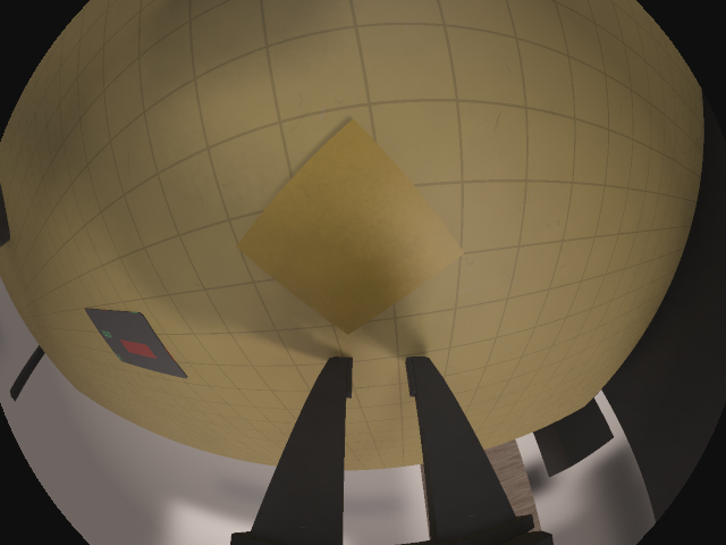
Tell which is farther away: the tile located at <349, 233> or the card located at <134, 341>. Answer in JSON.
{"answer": "card"}
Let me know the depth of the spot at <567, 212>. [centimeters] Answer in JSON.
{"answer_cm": 6.2}
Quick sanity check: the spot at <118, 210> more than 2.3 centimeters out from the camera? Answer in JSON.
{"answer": true}
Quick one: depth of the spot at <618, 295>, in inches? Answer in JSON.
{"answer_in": 3.4}
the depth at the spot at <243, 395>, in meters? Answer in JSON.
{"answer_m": 0.117}
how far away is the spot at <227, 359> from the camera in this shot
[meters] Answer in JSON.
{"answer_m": 0.098}
